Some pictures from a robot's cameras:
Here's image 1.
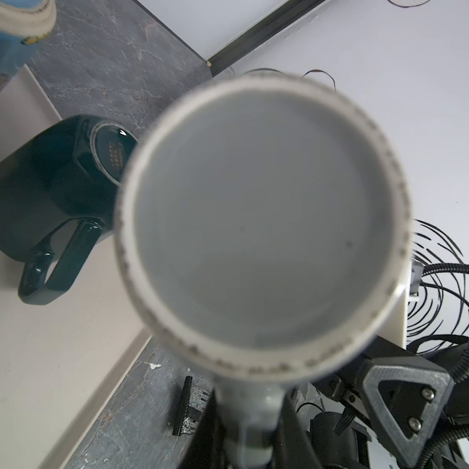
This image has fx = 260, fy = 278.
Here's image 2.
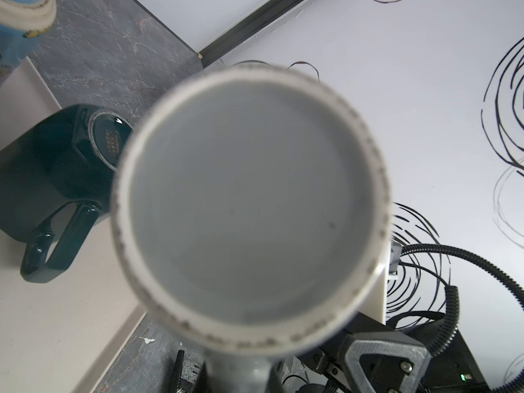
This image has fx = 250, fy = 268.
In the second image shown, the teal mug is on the left.
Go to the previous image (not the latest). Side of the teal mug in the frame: left.
